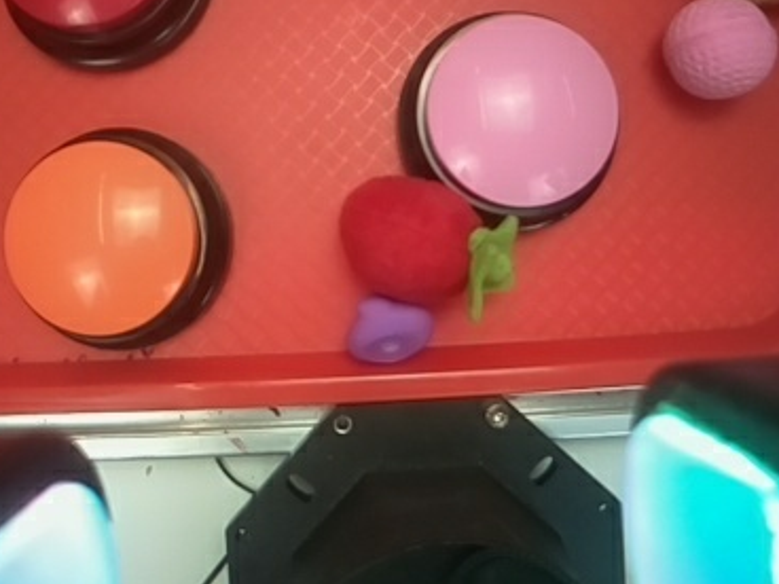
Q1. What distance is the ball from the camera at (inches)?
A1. 10.3

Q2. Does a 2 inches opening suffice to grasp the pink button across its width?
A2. no

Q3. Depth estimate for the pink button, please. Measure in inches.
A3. 9.9

